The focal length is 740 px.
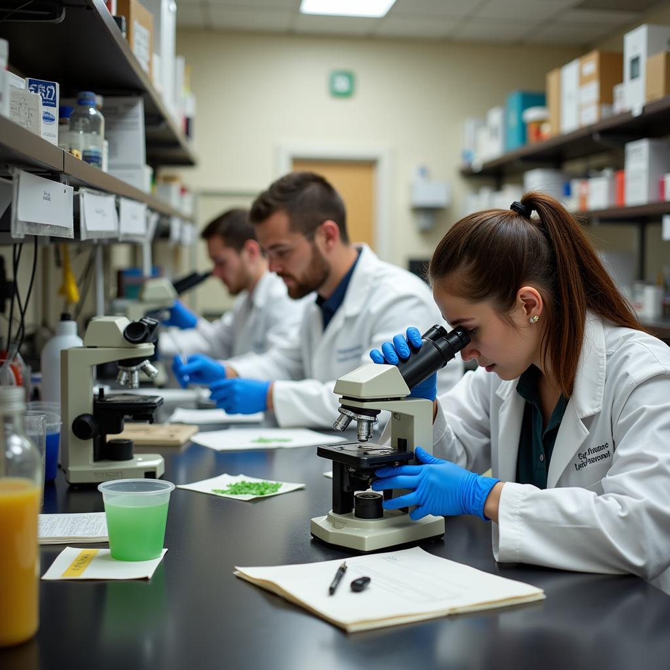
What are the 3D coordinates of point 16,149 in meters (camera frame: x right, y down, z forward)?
(-0.42, -0.25, 0.98)

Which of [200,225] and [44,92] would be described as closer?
[44,92]

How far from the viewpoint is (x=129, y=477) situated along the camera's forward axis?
5.12ft

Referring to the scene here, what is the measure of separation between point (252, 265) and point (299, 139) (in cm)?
208

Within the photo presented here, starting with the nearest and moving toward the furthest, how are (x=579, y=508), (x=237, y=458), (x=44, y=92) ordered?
(x=579, y=508)
(x=44, y=92)
(x=237, y=458)

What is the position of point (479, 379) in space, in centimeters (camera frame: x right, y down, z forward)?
(33, 10, 170)

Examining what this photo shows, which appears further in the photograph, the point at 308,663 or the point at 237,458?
the point at 237,458

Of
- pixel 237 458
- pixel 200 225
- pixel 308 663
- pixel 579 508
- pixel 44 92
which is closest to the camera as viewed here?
pixel 308 663

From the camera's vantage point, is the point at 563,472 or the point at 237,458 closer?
the point at 563,472

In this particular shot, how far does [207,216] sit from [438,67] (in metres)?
2.09

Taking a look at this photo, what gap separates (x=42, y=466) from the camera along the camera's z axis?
149cm

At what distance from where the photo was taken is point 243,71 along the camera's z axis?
5477mm

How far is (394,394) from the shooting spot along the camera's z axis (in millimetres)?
1181

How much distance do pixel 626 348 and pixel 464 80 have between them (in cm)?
483

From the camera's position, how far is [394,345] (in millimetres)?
1401

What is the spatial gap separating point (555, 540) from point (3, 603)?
749 millimetres

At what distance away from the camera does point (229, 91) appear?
18.0ft

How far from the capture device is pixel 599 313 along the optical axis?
137 cm

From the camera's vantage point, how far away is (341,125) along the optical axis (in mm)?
5609

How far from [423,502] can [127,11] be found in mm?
1621

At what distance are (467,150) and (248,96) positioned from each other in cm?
169

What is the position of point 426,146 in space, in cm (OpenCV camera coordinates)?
(71, -145, 571)

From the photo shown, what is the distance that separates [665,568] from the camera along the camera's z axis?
1.16 meters
